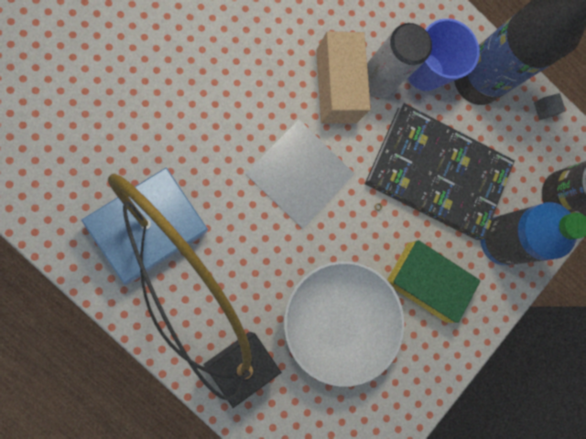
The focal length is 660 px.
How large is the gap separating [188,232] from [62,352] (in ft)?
3.44

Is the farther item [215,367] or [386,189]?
[386,189]

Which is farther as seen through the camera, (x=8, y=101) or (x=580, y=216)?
(x=8, y=101)

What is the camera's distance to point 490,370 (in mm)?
1599

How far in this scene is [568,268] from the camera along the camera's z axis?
1970 mm

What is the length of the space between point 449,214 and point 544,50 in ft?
0.79

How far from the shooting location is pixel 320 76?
885 millimetres

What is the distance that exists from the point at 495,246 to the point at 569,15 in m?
0.30

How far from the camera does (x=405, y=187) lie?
87.6 centimetres

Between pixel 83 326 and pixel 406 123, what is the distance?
113.6cm

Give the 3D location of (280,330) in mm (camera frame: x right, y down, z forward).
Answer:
(-16, 142, 844)

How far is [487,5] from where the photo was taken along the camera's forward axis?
6.682 ft

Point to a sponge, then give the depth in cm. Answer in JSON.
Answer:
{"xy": [433, 282], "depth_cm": 85.1}

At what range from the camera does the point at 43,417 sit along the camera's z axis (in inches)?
64.86

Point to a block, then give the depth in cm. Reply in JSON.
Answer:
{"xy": [549, 106], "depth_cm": 92.8}

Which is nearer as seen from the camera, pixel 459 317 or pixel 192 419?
pixel 459 317

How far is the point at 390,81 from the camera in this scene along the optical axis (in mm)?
844

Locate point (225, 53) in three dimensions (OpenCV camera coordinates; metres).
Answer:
(-0.090, -0.221, 0.878)

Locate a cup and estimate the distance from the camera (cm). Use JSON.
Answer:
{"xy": [447, 55], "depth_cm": 91.0}

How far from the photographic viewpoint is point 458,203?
887 mm

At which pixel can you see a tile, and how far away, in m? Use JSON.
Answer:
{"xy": [299, 174], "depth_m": 0.872}
